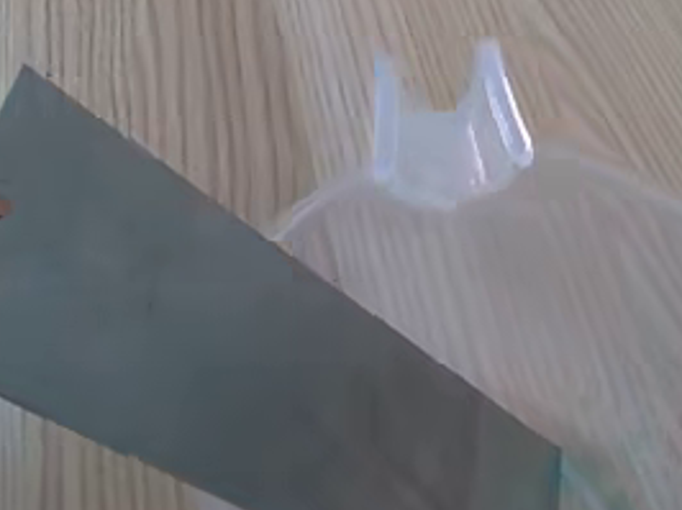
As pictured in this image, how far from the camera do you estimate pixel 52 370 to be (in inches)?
4.88

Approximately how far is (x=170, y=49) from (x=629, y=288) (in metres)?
0.162

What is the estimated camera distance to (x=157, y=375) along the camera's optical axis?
0.439 feet

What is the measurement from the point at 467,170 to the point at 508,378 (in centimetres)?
6.6

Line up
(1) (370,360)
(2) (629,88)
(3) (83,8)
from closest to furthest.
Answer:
(1) (370,360)
(2) (629,88)
(3) (83,8)

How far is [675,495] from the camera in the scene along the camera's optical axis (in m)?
0.232

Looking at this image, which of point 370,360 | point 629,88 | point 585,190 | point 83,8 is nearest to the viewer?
point 370,360

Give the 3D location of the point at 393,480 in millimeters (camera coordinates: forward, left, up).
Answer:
(170, -9, -37)

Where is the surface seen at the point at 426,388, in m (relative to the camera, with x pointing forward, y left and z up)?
(0.182, -0.016, -0.023)

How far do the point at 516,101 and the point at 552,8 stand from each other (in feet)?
0.140

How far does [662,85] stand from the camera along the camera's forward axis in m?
0.302

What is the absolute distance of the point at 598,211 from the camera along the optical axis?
10.76 inches

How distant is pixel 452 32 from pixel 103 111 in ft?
0.364

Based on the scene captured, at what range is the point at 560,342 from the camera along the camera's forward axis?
10.16 inches

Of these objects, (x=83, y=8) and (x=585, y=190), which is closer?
(x=585, y=190)

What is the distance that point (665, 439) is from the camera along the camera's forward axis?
24.0 cm

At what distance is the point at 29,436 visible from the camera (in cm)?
25.7

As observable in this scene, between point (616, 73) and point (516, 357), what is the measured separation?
0.345 ft

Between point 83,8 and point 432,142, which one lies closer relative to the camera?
point 432,142

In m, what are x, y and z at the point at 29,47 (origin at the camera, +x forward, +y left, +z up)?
(0.328, 0.098, 0.066)

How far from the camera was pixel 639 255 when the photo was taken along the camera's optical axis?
266 millimetres

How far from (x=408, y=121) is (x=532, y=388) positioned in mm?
92
